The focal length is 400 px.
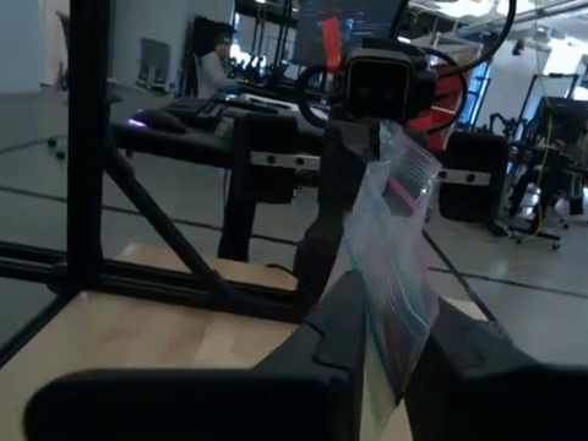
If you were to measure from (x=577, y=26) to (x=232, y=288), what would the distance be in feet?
19.218

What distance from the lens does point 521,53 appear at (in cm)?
459.9

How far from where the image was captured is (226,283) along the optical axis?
678mm

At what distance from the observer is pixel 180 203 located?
3141 mm

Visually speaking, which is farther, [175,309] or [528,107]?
[528,107]

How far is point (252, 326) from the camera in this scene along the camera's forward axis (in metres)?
0.644

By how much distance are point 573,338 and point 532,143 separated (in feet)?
8.054

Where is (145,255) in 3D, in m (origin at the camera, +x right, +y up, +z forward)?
(-0.277, -0.066, 0.775)

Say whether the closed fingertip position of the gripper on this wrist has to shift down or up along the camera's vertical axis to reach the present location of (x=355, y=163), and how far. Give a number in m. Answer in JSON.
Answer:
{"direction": "up", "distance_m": 0.054}

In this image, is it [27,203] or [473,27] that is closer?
[27,203]

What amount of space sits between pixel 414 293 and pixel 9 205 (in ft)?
9.936

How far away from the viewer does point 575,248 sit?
4.228m

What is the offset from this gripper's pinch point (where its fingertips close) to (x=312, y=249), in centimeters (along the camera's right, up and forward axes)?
(0.9, -2.6, 50.9)

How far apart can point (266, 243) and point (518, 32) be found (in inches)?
171.11

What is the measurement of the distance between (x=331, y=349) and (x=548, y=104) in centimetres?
476.7

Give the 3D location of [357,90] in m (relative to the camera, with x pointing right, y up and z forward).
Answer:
(0.046, 0.094, 0.282)

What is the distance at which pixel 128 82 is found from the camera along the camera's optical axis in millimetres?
5652

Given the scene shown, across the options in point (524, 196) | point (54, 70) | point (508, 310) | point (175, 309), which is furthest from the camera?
point (54, 70)

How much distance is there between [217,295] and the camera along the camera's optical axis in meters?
0.665

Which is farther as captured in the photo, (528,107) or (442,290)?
(528,107)

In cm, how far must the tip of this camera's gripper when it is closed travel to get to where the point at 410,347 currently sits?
3.1

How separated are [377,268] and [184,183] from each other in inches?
145.22

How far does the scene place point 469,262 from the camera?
3.242 meters

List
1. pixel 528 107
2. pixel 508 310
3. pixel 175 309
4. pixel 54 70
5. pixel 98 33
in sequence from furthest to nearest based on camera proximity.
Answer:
pixel 54 70
pixel 528 107
pixel 508 310
pixel 175 309
pixel 98 33

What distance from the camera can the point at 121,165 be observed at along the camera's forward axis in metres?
0.599

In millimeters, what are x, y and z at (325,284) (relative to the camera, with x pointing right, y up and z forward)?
(53, -106, 652)

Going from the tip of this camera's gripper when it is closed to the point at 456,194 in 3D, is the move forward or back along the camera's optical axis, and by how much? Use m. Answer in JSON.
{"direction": "forward", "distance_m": 0.172}
